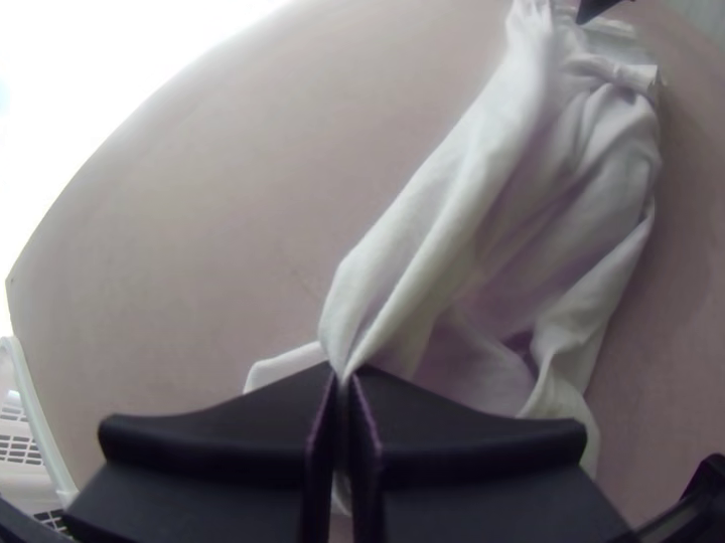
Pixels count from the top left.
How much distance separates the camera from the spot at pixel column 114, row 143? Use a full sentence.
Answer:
The camera sees the spot at pixel column 114, row 143 at a depth of 31.6 centimetres.
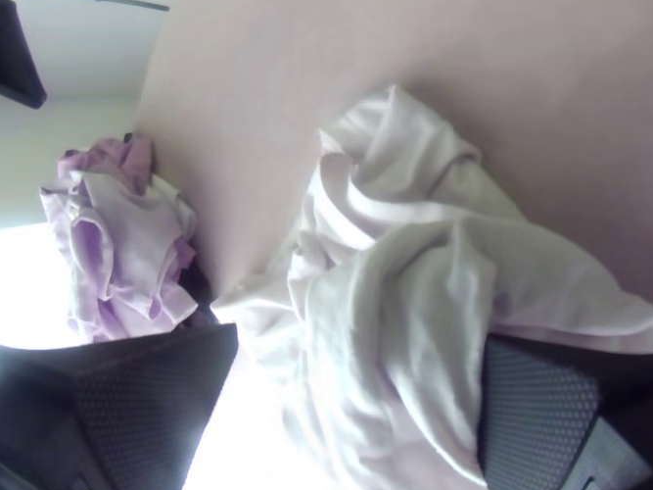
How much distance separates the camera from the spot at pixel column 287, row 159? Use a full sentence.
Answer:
The camera sees the spot at pixel column 287, row 159 at a depth of 23.1 centimetres.
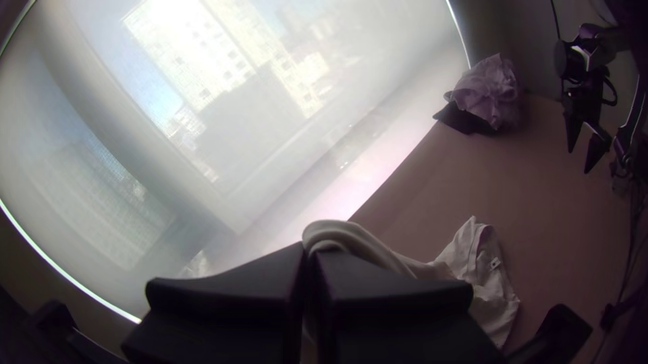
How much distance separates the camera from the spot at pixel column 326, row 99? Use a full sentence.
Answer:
The camera sees the spot at pixel column 326, row 99 at a depth of 63.3 centimetres.
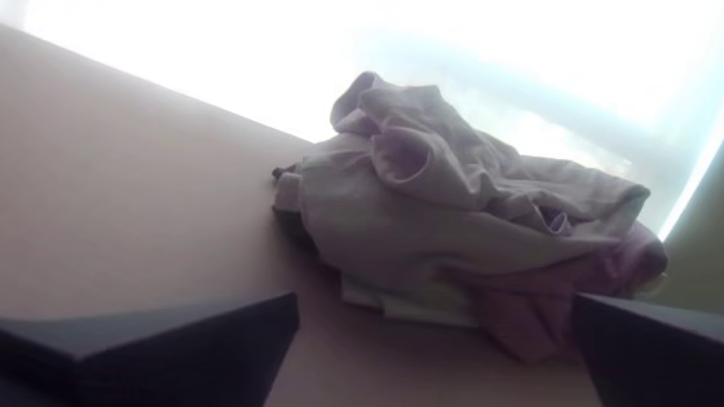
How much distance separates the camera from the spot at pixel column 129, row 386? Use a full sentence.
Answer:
The camera sees the spot at pixel column 129, row 386 at a depth of 5.4 centimetres.
